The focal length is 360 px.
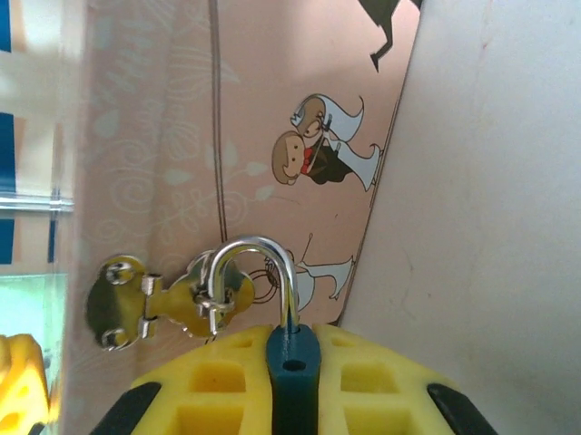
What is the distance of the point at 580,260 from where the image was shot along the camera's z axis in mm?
74

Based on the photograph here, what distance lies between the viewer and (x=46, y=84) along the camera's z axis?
510 mm

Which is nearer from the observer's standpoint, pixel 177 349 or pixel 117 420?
pixel 117 420

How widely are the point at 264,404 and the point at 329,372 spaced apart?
14mm

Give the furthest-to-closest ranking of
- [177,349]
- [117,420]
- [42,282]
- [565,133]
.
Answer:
[42,282] > [177,349] > [565,133] > [117,420]

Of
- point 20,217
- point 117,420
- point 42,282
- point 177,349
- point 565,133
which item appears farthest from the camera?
point 20,217

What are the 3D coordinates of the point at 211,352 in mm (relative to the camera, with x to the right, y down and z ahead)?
(-16, 29, 75)

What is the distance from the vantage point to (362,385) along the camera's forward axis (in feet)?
0.24

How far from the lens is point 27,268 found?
730 mm

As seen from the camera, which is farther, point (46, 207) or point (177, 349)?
point (46, 207)

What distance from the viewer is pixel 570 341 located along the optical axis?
7.5cm

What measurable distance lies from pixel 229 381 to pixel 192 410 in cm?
1.3

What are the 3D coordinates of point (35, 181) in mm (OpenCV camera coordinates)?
(-510, -72, 712)

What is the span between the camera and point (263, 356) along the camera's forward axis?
7.5cm

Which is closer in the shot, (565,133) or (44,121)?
(565,133)

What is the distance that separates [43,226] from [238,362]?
0.89m

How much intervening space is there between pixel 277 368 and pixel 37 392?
0.12 metres

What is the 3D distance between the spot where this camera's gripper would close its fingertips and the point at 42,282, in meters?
0.62

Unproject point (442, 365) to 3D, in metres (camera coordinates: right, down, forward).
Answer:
(0.043, 0.042, 0.099)

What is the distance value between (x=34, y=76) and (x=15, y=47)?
4.8 centimetres

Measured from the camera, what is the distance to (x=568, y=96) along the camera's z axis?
78mm

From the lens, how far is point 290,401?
0.06 m

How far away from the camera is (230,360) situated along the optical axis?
0.238 feet

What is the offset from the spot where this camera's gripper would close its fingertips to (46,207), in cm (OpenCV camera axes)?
(-53.2, -5.5, 68.1)

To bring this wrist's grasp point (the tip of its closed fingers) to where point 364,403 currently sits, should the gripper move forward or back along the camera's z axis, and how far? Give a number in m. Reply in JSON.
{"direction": "back", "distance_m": 0.035}

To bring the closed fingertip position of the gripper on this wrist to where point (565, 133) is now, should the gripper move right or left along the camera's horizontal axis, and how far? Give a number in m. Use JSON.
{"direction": "right", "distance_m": 0.060}

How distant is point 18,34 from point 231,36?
504 mm
